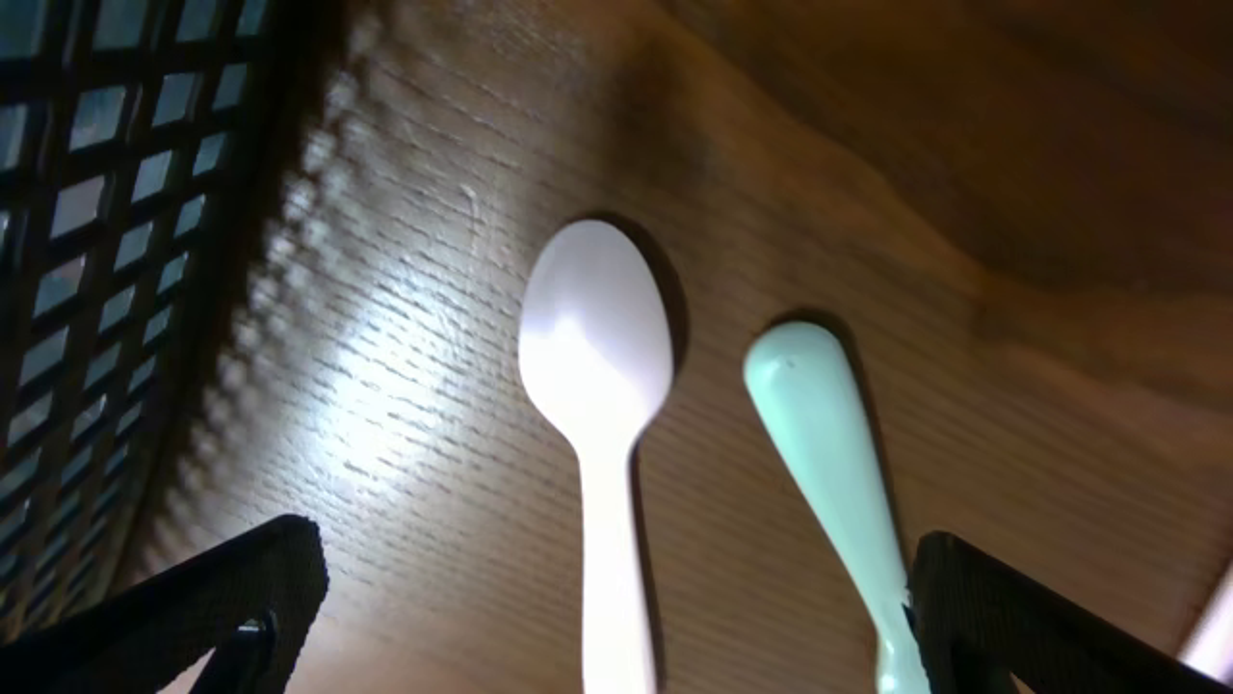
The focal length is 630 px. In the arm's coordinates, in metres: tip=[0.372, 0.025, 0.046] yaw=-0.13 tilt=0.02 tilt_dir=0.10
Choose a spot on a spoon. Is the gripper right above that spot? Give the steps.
Spoon: at (592, 330)
Going straight down, the gripper lands at: (606, 395)
Offset right in the picture ≈ -0.003 m
Offset up in the picture ≈ 0.017 m
Picture right, in the arm's axes = (cos(yaw), sin(yaw)) = (cos(-0.13), sin(-0.13)) = (0.992, -0.130)
Picture up, in the arm's axes = (-sin(yaw), cos(yaw)) = (0.130, 0.992)
Move = offset right * picture right + offset up * picture up = -0.003 * (0.992, -0.130) + 0.017 * (0.130, 0.992) = (-0.001, 0.017) m
New position = tip + move = (0.372, 0.025) + (-0.001, 0.017) = (0.371, 0.042) m
Length of the move = sqrt((-0.001)^2 + 0.017^2) = 0.017 m
Lined up (within 0.02 m)? 0.017 < 0.02, so yes
